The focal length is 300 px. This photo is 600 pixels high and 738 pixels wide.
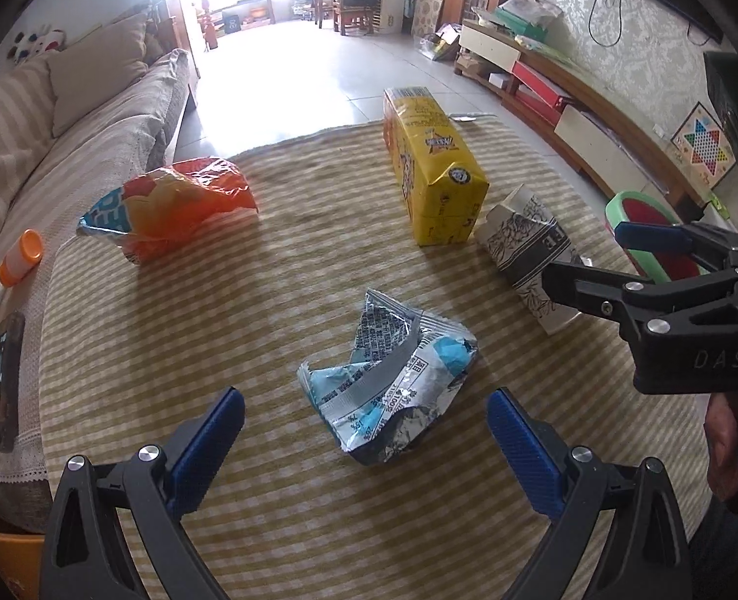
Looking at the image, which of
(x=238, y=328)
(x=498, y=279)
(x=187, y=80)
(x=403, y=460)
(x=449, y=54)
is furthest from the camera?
(x=449, y=54)

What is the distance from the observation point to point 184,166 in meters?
0.179

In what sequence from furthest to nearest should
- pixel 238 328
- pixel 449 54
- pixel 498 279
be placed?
pixel 449 54 > pixel 498 279 > pixel 238 328

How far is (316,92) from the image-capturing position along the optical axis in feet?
3.984

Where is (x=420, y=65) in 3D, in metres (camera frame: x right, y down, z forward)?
(0.334, -1.526, 1.501)

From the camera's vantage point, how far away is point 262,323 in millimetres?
166

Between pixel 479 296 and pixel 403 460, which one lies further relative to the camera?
pixel 479 296

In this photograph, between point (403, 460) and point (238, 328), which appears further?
point (238, 328)

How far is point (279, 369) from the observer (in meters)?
0.154

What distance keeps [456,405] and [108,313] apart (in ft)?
0.804

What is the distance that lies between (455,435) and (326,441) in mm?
66

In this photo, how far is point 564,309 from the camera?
5.66 inches

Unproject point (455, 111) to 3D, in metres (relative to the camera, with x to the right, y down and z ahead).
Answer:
(0.407, -0.887, 1.170)

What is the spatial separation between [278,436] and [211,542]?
0.078 metres

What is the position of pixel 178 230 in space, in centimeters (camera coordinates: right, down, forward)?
(-12.7, -4.7, 16.8)

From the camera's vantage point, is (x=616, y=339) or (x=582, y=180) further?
(x=582, y=180)

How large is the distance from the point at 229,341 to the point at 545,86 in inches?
58.65

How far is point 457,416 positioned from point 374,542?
0.080 metres

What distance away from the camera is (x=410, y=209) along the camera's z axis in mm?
198

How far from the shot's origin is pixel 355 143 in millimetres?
251

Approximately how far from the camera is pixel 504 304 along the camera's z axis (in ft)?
0.587

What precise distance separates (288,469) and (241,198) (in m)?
0.173

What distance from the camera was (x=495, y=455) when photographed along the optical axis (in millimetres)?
135
